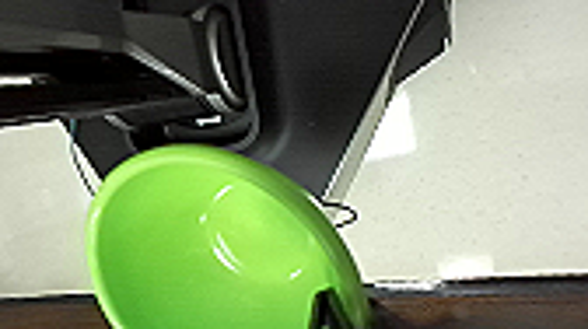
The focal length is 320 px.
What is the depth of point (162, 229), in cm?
16.3
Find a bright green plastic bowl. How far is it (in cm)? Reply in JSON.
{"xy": [215, 246], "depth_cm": 17.3}
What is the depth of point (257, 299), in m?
0.17
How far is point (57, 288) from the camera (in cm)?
130.4
